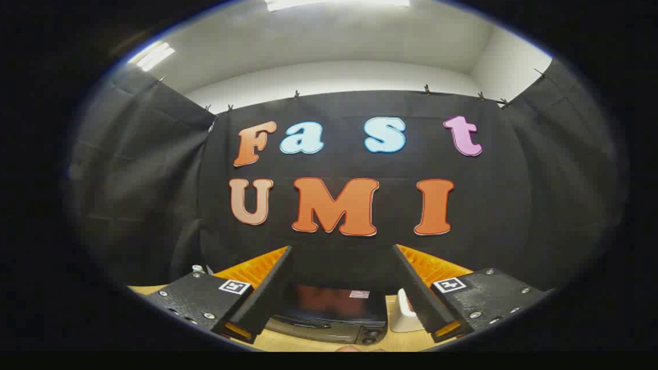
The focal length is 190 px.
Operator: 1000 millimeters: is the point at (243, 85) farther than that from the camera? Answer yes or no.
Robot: yes
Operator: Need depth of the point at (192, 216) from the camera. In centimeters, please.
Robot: Roughly 99 centimeters.
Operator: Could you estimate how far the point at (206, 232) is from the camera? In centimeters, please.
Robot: Close to 101 centimeters.
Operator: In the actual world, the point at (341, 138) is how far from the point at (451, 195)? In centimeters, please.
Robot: Straight line: 59 centimeters.
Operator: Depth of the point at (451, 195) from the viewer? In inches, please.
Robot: 28 inches, roughly.
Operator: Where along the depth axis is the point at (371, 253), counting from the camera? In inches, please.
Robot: It's about 30 inches away.
